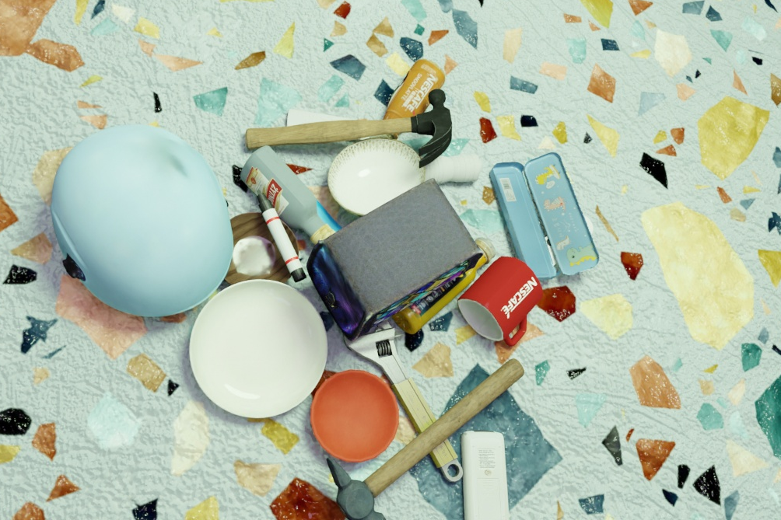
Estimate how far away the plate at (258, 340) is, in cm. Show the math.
Endpoints: (188, 349), (328, 349)
Real span ≈ 18.7 cm
Span in pixels = 328 - 188 = 140 px
Focal length ≈ 710 px
Depth = focal length · real span / span in pixels = 710 · 18.7 / 140 = 94.8 cm
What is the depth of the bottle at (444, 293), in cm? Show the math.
Endpoints: (400, 328), (492, 243)
Real span ≈ 18.5 cm
Span in pixels = √((492 - 400)² + (328 - 243)²) = 125 px
Depth = focal length · real span / span in pixels = 710 · 18.5 / 125 = 105.1 cm
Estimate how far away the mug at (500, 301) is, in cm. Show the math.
Endpoints: (533, 272), (476, 332)
Real span ≈ 12.4 cm
Span in pixels = √((533 - 476)² + (332 - 272)²) = 83 px
Depth = focal length · real span / span in pixels = 710 · 12.4 / 83 = 106.1 cm
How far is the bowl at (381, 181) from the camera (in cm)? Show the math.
Endpoints: (332, 197), (416, 151)
Real span ≈ 14.2 cm
Span in pixels = √((416 - 332)² + (197 - 151)²) = 96 px
Depth = focal length · real span / span in pixels = 710 · 14.2 / 96 = 105.0 cm
